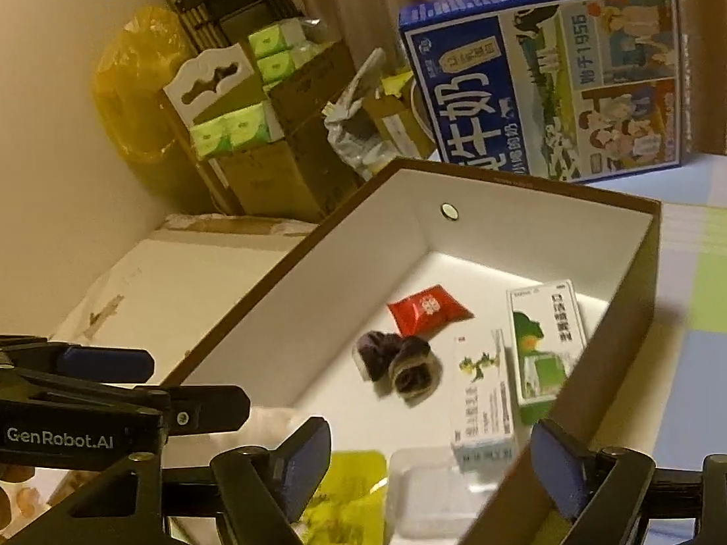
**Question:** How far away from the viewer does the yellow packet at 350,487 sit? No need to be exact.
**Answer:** 31 cm

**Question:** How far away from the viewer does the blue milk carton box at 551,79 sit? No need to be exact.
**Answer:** 43 cm

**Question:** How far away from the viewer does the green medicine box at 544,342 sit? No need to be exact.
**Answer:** 35 cm

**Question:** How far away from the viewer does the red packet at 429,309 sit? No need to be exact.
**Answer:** 42 cm

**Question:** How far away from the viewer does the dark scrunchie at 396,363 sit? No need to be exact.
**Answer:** 37 cm

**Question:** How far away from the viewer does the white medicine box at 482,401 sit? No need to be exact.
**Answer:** 31 cm

